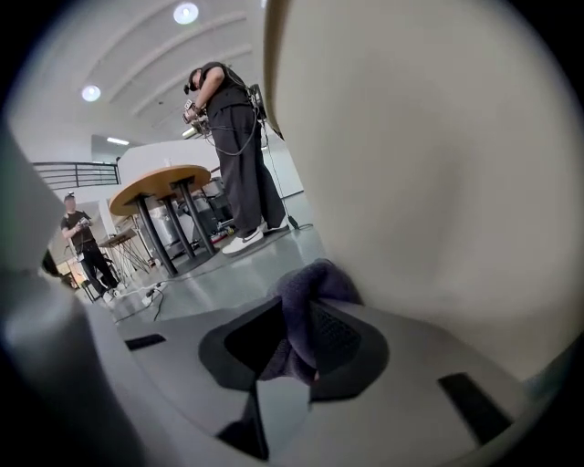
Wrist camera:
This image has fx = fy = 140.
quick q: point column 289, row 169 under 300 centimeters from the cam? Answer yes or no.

No.

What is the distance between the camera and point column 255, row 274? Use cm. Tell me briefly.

The estimated depth of point column 255, row 274 from the camera is 58.3 centimeters.

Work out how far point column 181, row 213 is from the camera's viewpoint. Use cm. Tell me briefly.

From where the picture was taken, point column 181, row 213 is about 153.2 centimeters away.

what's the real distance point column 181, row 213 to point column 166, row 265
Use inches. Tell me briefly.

From point column 181, row 213 to point column 166, row 265 it is 36.0 inches.

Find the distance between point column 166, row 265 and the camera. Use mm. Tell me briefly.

Looking through the camera, point column 166, row 265 is about 902 millimeters away.

